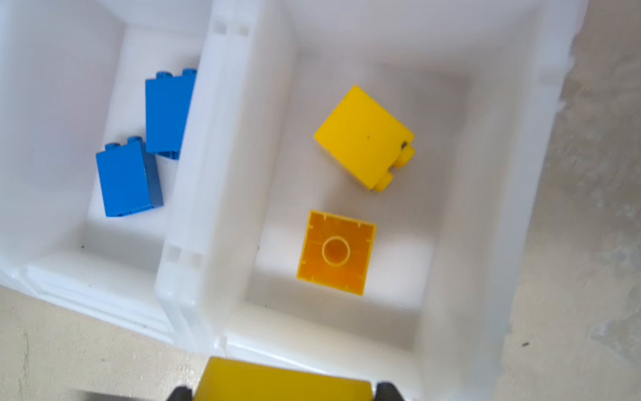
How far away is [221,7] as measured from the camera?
0.141 meters

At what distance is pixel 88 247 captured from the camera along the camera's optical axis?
0.736 feet

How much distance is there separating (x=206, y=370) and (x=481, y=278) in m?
0.097

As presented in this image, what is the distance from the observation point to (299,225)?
0.212m

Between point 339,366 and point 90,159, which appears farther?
point 90,159

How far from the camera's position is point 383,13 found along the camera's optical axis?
15.8 centimetres

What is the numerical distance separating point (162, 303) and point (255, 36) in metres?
0.109

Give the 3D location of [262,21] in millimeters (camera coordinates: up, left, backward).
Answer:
(68, 24, -144)

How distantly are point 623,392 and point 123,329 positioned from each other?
0.285m

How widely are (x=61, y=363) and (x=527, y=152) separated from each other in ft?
0.960

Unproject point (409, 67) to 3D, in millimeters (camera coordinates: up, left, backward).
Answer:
(69, -48, -207)

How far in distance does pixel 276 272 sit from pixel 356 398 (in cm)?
12.4

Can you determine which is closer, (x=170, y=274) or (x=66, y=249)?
(x=170, y=274)

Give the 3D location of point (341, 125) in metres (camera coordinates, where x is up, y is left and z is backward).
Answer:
(0.035, -0.009, -0.180)

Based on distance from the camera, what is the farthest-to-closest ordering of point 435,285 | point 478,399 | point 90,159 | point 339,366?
1. point 90,159
2. point 435,285
3. point 339,366
4. point 478,399

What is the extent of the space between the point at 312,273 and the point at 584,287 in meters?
0.143

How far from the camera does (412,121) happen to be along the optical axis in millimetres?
208

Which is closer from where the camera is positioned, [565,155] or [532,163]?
[532,163]

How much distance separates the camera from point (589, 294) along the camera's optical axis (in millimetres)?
201

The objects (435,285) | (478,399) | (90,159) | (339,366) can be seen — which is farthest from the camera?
(90,159)

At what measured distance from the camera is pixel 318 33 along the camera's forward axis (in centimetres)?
18.6

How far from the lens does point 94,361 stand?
225 mm

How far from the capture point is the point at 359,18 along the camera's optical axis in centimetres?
16.6
